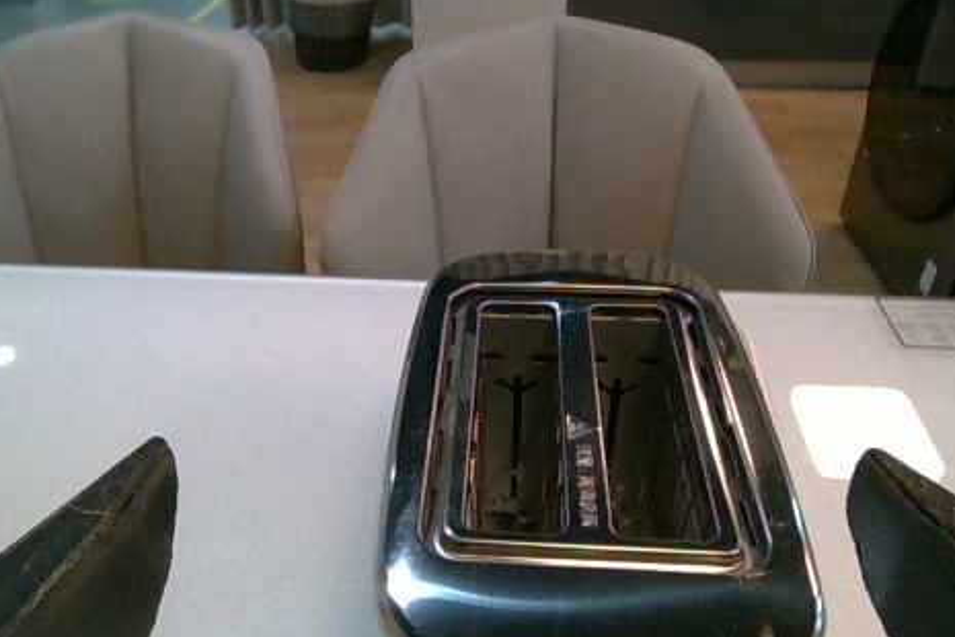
(1) How do I reposition the tool tip sideways and up or down so it's aimed at the toaster at (598,629)?
Solution: Right 4.0cm / down 15.0cm
(2) Robot, how far forward along the tool axis is the toaster at (598,629) from your fingertips?
Solution: 9.1cm
